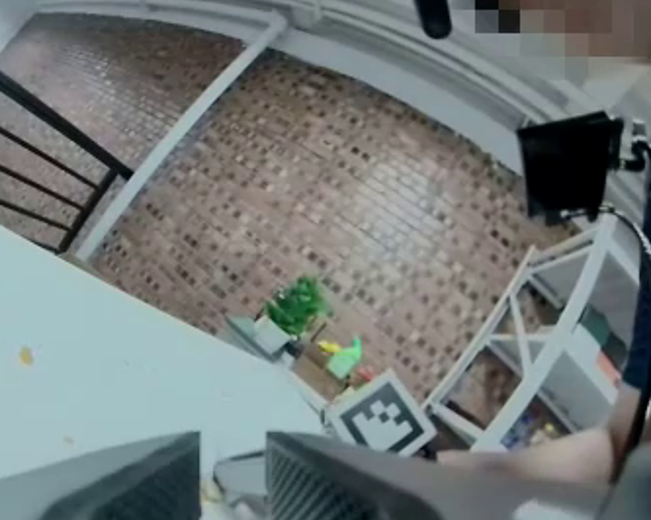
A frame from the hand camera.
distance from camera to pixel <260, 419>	0.46 meters.
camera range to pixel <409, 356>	1.52 meters.
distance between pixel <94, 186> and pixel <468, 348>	2.36 meters.
